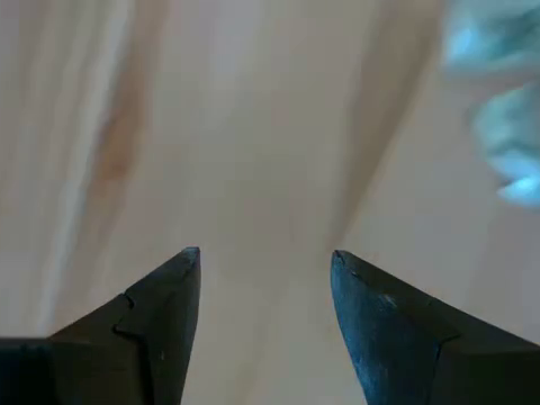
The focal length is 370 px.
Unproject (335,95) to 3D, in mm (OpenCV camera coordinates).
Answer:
(27, -45, 154)

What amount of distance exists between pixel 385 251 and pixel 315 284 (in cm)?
3.4

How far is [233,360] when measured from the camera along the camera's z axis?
157 millimetres

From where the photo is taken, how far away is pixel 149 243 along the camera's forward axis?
0.476 feet

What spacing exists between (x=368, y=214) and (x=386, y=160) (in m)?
0.02

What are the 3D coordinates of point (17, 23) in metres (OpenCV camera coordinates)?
(-0.094, -0.067, 0.127)

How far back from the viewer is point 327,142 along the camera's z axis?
15.6 cm

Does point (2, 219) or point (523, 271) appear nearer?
point (2, 219)

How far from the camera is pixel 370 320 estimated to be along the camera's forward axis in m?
0.09

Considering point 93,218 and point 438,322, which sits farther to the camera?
point 93,218

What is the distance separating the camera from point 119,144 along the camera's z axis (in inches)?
5.47

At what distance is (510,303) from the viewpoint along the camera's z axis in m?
0.18

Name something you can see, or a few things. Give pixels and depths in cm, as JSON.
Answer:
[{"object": "sachets", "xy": [511, 113], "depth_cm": 17.1}]

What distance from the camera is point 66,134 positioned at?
0.14 m

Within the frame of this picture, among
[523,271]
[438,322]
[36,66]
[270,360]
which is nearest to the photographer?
[438,322]

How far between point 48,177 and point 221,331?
94 millimetres

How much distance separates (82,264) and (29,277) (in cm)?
2.1

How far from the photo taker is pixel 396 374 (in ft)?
0.25
